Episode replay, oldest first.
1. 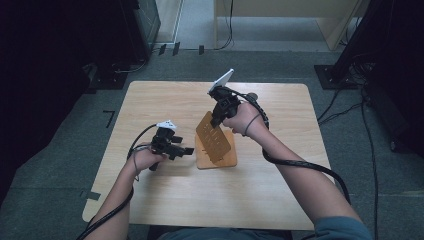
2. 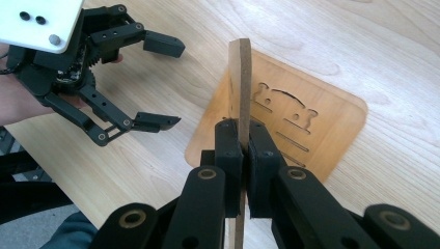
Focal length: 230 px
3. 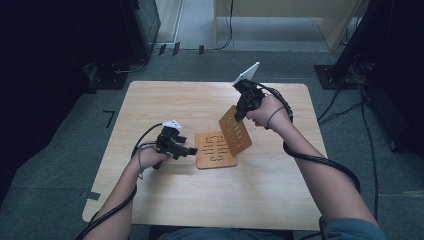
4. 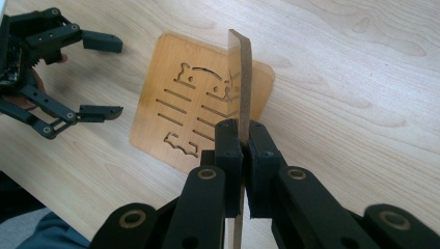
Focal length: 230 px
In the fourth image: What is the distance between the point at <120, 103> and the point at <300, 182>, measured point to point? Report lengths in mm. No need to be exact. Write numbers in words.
Two hundred seventy-two millimetres
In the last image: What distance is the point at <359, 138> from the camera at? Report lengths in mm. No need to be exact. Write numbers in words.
Two hundred seventeen millimetres
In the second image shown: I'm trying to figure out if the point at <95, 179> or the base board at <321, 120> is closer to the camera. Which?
The base board at <321, 120>
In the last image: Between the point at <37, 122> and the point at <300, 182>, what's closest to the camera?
The point at <300, 182>
